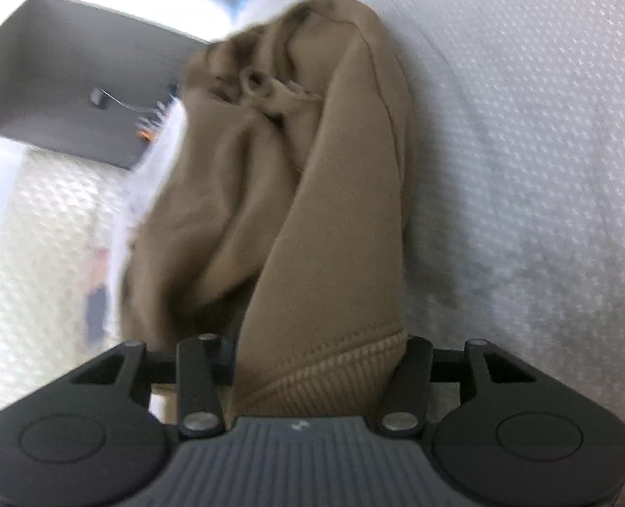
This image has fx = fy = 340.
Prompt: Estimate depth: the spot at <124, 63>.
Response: 1134 millimeters.

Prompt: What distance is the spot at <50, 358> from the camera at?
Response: 781 millimeters.

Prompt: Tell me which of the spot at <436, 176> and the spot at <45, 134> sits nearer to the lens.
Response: The spot at <436, 176>.

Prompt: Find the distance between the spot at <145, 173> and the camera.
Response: 798 millimeters.

